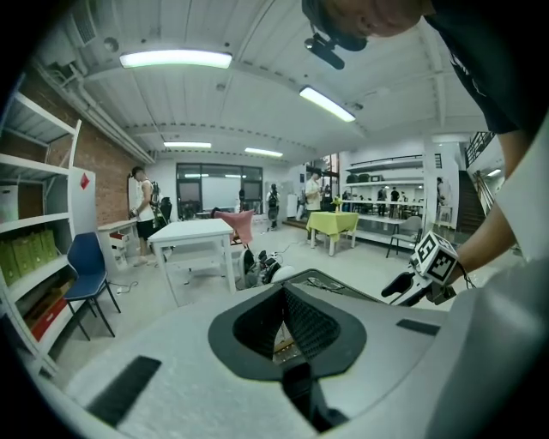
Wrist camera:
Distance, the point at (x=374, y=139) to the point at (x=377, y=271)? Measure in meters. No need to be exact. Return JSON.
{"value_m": 3.4}

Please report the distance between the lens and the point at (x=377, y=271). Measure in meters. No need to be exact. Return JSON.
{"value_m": 1.6}

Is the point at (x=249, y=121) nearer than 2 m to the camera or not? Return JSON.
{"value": false}

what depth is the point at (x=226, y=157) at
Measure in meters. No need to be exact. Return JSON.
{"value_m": 4.4}

